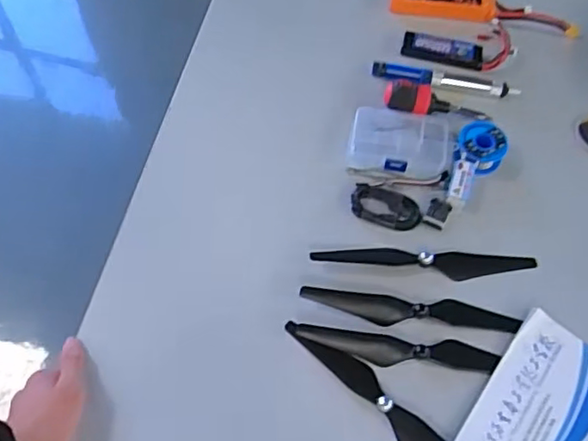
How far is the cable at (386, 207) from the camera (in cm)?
65.0
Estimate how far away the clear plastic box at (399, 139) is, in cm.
68.4
